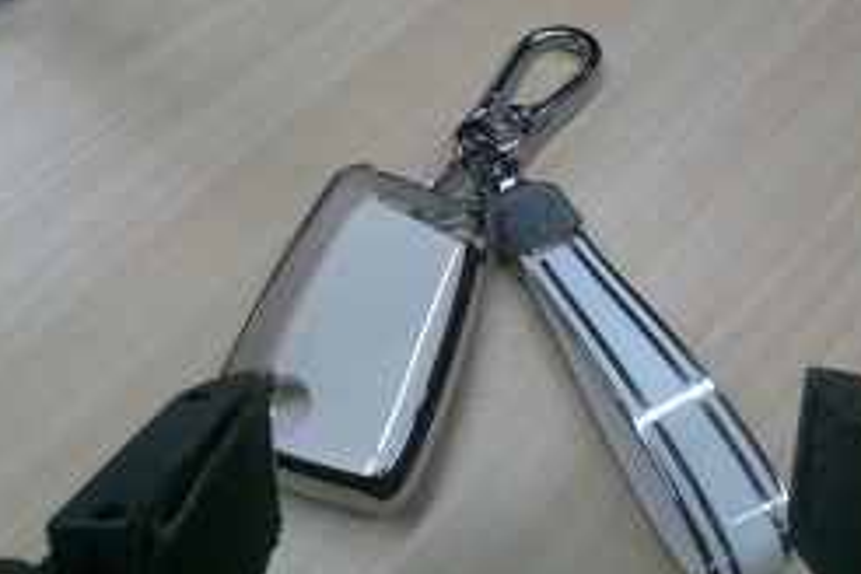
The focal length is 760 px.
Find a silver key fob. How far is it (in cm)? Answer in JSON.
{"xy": [358, 320], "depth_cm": 14.7}
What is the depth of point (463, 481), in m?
0.145
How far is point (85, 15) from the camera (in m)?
0.208
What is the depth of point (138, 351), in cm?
16.2
